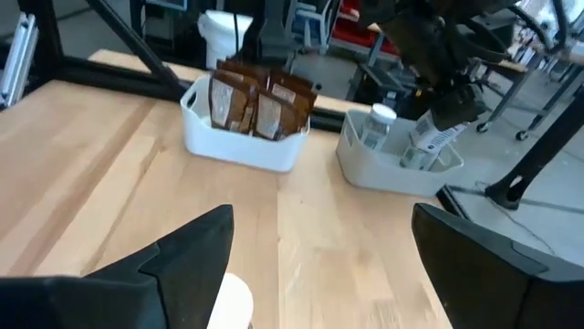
For the packet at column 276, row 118, the stationary target, which direction must the white-lidded jar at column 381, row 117 be moved horizontally in the image?
Left

would the gripper's fingertips end up short of the packet after going 0.8 m forward? (Y/N)
N

